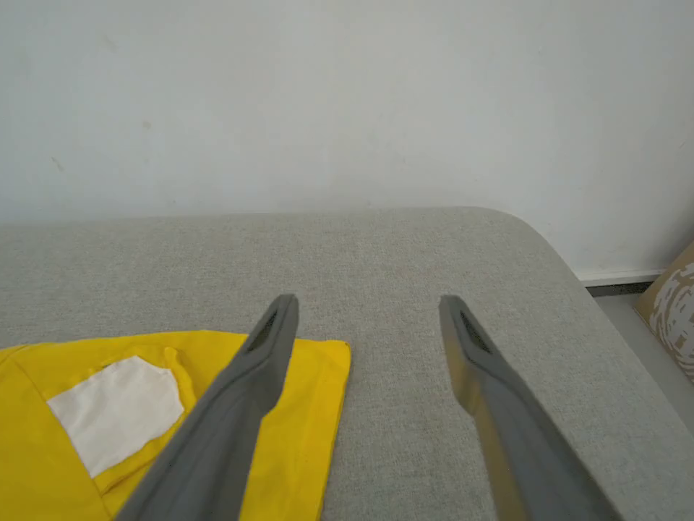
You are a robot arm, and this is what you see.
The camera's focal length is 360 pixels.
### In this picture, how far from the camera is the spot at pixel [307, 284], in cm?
Relative to the camera, the spot at pixel [307, 284] sits at a depth of 30.5 cm.

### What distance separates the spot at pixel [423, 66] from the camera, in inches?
The distance from the camera to the spot at pixel [423, 66] is 16.0 in.

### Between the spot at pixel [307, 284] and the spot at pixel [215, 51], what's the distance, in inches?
The 3D distance between the spot at pixel [307, 284] and the spot at pixel [215, 51] comes to 10.8 in.

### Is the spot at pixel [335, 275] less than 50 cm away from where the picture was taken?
yes

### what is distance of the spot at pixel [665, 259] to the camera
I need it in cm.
Relative to the camera, the spot at pixel [665, 259] sits at a depth of 70.7 cm.

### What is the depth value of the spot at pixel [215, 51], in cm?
The spot at pixel [215, 51] sits 38.2 cm from the camera.

